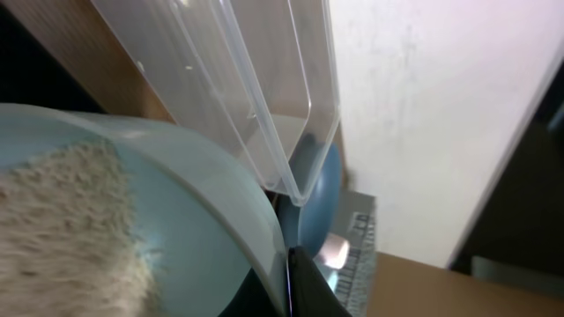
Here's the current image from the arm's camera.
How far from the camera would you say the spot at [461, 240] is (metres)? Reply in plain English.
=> The camera sees the spot at [461, 240] at a depth of 0.957 metres.
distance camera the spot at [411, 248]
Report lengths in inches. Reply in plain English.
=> The camera is separated from the spot at [411, 248] by 44.3 inches.
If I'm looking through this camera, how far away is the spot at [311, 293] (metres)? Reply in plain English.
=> The spot at [311, 293] is at a depth of 0.062 metres.
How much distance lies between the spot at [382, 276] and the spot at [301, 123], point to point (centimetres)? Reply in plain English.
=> Between the spot at [382, 276] and the spot at [301, 123], the distance is 108.5 centimetres.
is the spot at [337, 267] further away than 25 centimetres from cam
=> Yes.
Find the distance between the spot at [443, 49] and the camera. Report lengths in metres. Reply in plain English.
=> The z-distance from the camera to the spot at [443, 49] is 0.474 metres.
